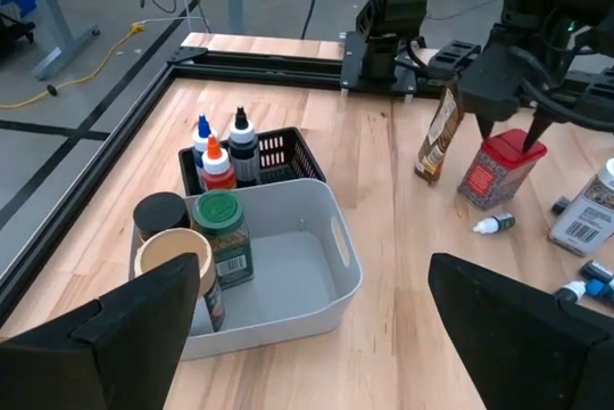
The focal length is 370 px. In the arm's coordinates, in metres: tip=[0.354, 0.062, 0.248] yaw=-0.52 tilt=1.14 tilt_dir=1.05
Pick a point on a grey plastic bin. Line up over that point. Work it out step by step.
Grey plastic bin: at (292, 267)
Spot straight below the gripper: below the picture
Error right in the picture ≈ -0.005 m
Error up in the picture ≈ 0.177 m
Picture right, in the arm's axes = (cos(yaw), sin(yaw)) = (cos(-0.52), sin(-0.52)) = (0.868, -0.497)
Picture up, in the arm's axes = (-sin(yaw), cos(yaw)) = (0.497, 0.868)
Move = error right · picture right + error up · picture up = -0.005 · (0.868, -0.497) + 0.177 · (0.497, 0.868) = (0.084, 0.156) m
Goal = tip + move = (0.354, 0.062) + (0.084, 0.156) = (0.438, 0.218) m
Length of the move = √(0.084² + 0.156²) = 0.177 m
Lined up before the move (within 0.02 m)? 0.177 ≥ 0.02, so no
